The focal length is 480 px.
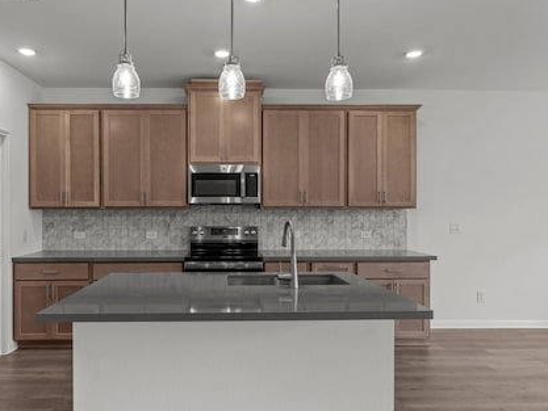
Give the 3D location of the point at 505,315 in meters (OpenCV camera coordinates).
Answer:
(2.48, 1.19, 5.40)

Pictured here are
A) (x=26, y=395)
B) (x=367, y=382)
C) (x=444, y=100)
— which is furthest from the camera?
(x=444, y=100)

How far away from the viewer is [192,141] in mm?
4587

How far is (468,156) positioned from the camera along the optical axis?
540 cm

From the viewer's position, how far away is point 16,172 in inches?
168

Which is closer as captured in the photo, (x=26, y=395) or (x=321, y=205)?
(x=26, y=395)

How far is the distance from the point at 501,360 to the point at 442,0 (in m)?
2.96

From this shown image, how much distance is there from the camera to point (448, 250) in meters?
5.37

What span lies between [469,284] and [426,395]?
7.55 feet

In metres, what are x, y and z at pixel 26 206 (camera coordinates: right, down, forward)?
(-2.40, 0.01, 4.48)

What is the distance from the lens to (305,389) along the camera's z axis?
7.61 ft

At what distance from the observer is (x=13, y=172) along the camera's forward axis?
420 cm

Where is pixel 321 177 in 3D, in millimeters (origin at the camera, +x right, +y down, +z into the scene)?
(462, -275, 4836)

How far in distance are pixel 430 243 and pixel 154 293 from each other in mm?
3795

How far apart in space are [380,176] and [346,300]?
285 cm

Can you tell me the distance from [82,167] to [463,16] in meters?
3.49

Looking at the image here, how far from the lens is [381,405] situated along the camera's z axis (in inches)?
92.8

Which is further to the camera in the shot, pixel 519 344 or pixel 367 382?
pixel 519 344

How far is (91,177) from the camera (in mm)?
4581

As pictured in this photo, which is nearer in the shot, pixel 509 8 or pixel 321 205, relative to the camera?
pixel 509 8

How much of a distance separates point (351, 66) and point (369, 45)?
0.55 metres

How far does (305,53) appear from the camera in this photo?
4.01 meters

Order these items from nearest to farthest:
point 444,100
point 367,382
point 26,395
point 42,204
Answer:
point 367,382 → point 26,395 → point 42,204 → point 444,100
